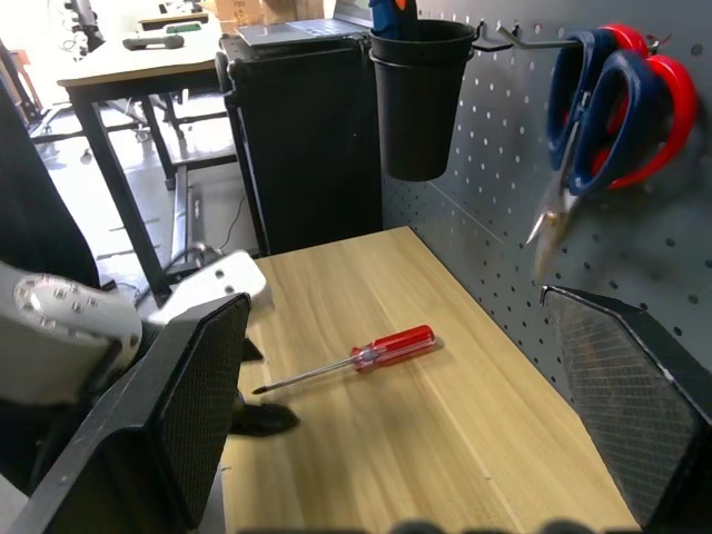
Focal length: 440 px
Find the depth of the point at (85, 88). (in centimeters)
Somewhere near 102.4 cm.
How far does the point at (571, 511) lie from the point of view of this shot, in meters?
About 0.292 m from the camera.
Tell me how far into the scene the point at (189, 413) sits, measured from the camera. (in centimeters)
7.0 cm.
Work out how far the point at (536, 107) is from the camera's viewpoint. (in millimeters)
Approximately 327 mm.
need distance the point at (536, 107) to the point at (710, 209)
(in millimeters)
About 144 mm.
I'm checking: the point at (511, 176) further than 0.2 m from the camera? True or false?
True
